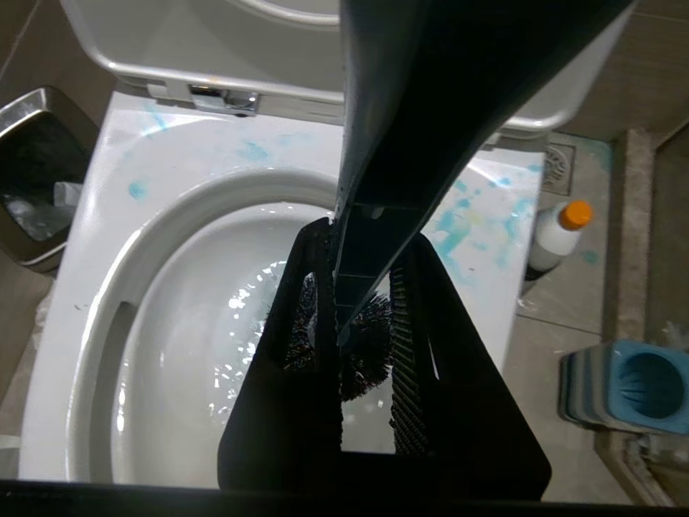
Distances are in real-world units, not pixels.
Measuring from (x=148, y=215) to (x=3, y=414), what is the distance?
657 millimetres

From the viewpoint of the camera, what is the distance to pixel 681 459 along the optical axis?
24.42 inches

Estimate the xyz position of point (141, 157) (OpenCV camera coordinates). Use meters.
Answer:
(-0.189, -0.094, 0.416)

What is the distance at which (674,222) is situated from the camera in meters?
0.739

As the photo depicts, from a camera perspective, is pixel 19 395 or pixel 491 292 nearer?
pixel 491 292

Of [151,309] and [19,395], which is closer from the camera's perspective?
[151,309]

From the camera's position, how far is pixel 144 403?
0.411 meters

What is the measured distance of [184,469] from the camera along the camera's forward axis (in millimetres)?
421

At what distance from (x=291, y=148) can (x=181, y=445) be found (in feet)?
0.986

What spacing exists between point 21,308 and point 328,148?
0.710 meters

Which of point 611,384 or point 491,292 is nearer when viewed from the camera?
point 491,292

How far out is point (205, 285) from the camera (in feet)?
1.586

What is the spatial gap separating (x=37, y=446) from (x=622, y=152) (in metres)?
0.919

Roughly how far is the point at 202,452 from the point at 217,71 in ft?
1.185

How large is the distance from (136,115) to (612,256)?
0.740m

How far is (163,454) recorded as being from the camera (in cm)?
41.1

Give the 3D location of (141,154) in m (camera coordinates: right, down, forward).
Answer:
(-0.190, -0.098, 0.417)

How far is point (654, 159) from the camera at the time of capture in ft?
2.609

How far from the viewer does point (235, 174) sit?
412 millimetres

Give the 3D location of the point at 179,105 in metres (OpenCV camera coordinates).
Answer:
(-0.159, -0.148, 0.431)

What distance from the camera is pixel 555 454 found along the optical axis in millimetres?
718
